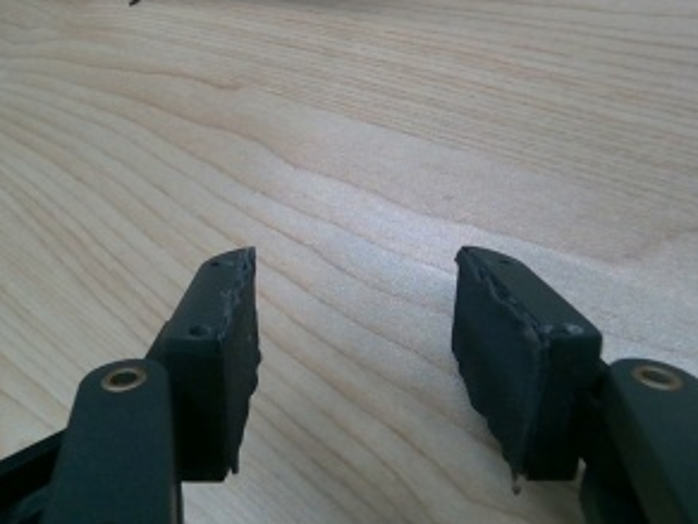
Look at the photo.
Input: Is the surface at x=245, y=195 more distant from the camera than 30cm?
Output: No.
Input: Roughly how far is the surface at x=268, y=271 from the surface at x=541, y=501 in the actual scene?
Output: 8.1cm.
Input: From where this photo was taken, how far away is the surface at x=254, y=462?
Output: 11.8cm.
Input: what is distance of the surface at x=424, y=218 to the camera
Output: 12.7cm.
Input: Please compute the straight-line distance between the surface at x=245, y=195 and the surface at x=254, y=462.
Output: 7.5cm.
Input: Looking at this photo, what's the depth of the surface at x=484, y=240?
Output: 11.9cm.
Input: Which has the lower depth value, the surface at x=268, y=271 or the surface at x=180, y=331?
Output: The surface at x=180, y=331.
